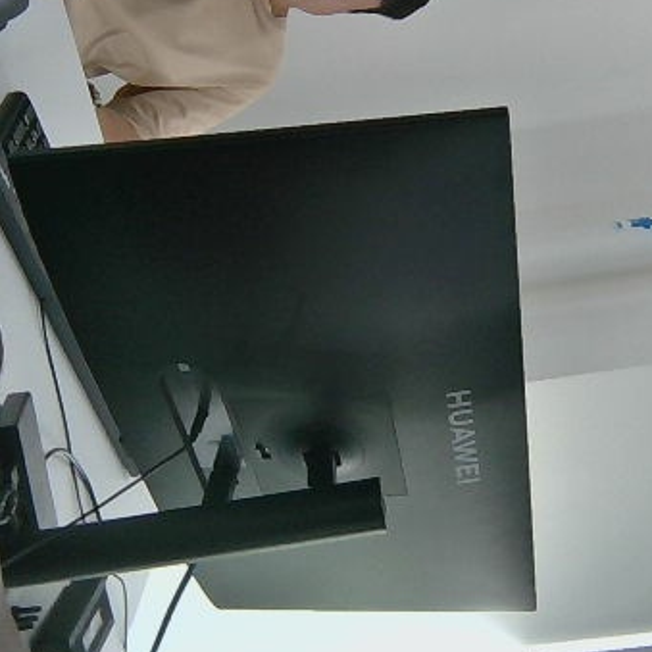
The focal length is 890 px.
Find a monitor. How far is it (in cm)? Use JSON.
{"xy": [300, 287], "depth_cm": 59.3}
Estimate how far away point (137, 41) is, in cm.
137.6
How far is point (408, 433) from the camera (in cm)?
67.0
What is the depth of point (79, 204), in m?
0.568
